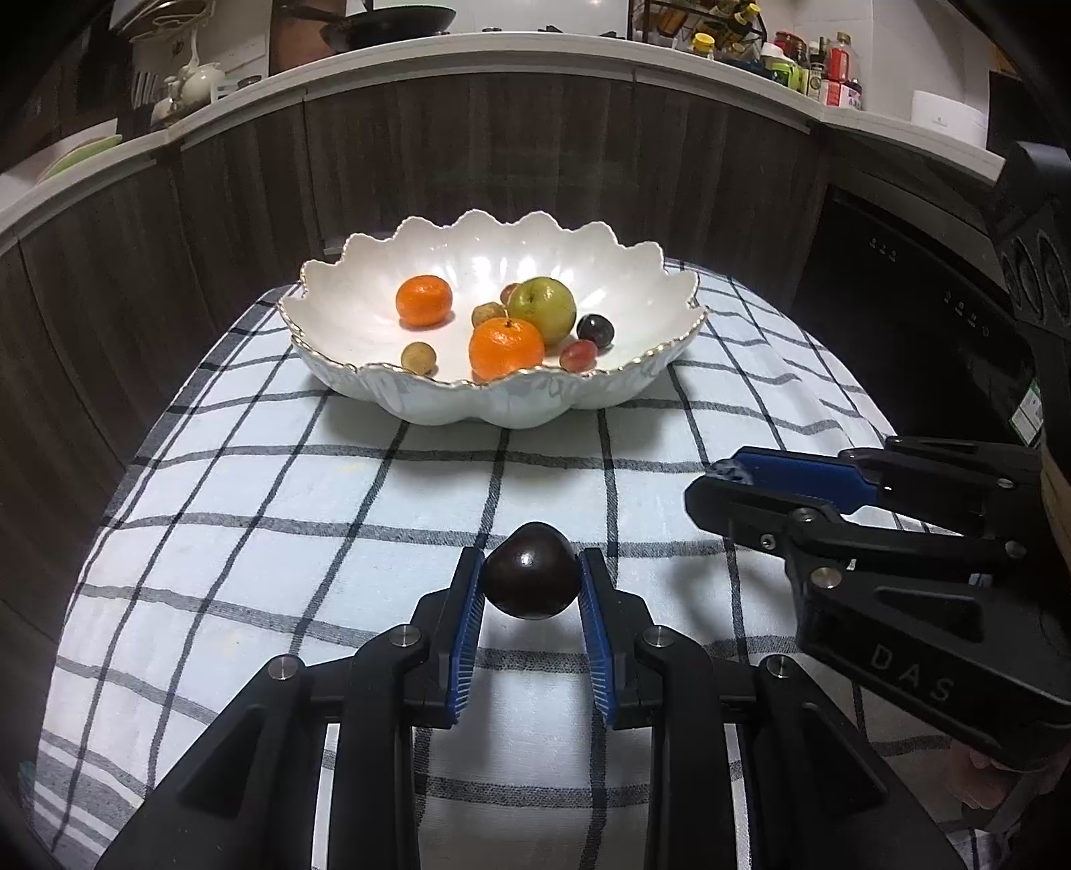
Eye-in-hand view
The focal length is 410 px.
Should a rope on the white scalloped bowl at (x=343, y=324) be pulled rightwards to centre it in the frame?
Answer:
yes
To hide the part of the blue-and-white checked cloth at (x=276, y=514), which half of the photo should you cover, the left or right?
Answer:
left
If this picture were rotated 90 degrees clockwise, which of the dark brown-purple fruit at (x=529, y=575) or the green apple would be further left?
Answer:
the dark brown-purple fruit
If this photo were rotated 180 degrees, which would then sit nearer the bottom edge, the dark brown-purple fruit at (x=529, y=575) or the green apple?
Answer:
the green apple
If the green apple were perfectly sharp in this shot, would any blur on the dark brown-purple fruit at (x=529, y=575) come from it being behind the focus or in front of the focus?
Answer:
in front of the focus
